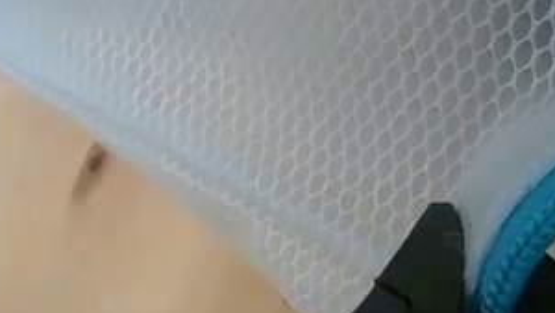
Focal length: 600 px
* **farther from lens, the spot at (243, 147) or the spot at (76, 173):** the spot at (76, 173)
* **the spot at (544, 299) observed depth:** 2.5 inches
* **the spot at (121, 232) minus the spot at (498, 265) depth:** 4.6 inches
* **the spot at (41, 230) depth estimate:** 7.9 inches
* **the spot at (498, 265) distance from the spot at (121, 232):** 5.4 inches
